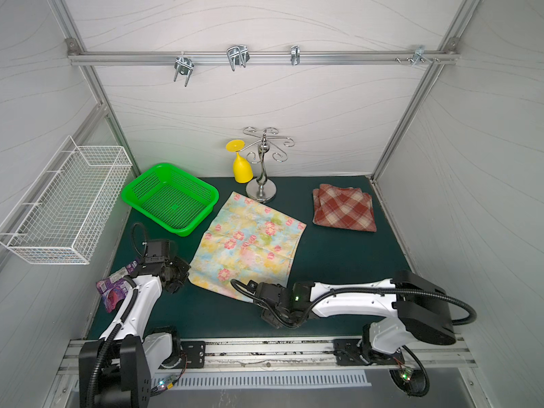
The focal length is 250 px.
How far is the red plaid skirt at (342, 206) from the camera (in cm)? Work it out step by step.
Edge pixels: (312, 203), (373, 210)
True size ≈ 26.7 cm
Apparent size = sqrt((373 - 312)^2 + (210 - 203)^2) = 61 px
Depth = focal length * true size / apparent size = 250 * 26.7 / 61 = 109.4 cm
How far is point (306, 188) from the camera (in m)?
1.17
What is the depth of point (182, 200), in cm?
114.1
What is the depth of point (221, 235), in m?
1.02
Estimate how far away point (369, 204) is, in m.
1.11
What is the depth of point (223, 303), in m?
0.84
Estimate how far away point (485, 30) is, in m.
0.70
